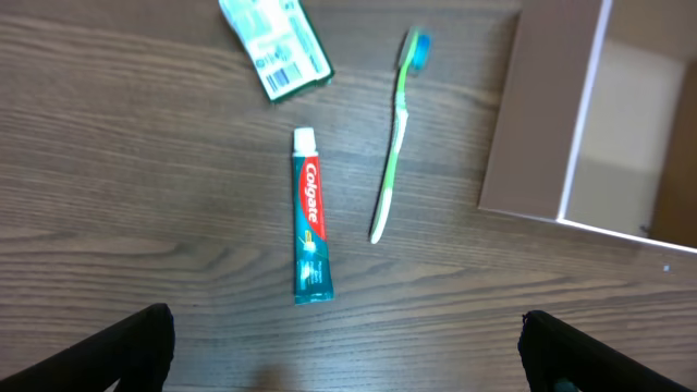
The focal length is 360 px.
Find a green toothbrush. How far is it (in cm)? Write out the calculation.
Position in the image: (394, 137)
Edges: (369, 233), (419, 28)
Span in the image = sqrt((419 - 369)^2 + (233 - 28)^2) = 211 px
Actual span ≈ 18.3 cm
Depth = focal length * actual span / span in the image = 360 * 18.3 / 211 = 31.2 cm
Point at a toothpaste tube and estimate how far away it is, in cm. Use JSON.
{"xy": [308, 218], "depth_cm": 28.6}
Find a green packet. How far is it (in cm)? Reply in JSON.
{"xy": [276, 44], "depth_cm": 26.8}
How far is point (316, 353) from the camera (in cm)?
31.0
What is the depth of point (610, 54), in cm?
33.6
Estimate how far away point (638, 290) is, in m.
0.353
